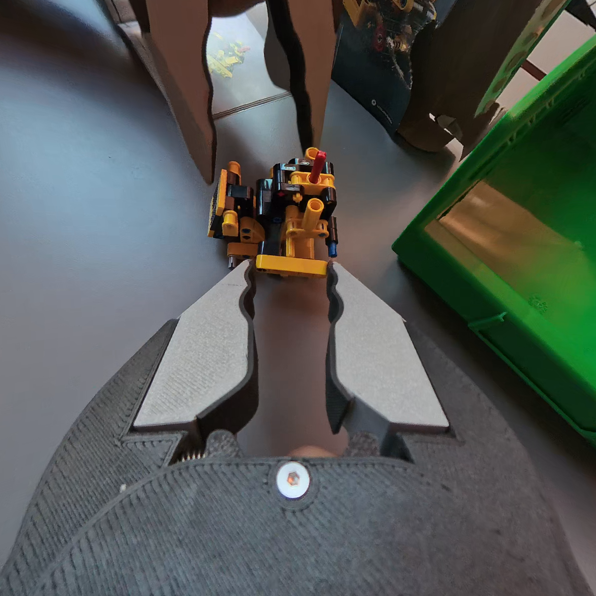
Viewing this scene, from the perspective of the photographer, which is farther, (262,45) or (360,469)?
(262,45)

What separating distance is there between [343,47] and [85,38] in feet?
0.670

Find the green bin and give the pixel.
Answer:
(518, 281)

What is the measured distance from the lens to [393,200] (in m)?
0.212

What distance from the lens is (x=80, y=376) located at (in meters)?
0.140

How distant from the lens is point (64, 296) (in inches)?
5.89

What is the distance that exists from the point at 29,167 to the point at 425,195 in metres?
0.275

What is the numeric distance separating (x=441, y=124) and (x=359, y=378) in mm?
262

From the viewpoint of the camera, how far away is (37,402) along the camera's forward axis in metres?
0.133

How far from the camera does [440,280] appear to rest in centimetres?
15.4

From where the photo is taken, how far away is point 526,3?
0.150 metres

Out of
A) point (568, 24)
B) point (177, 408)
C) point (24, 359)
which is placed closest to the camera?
point (177, 408)

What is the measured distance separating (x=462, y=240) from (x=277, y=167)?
6.04 inches

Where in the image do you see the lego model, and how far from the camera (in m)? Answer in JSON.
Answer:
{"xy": [279, 217], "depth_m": 0.148}

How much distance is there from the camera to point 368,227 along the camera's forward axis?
0.658 ft

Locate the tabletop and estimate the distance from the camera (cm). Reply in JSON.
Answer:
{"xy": [69, 210], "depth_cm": 16.5}

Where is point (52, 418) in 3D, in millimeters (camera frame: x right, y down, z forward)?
(-119, 58, 132)

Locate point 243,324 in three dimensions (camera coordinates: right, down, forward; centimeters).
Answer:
(-1.8, 0.8, 9.2)

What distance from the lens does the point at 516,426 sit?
0.568 ft

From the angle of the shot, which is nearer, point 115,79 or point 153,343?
point 153,343
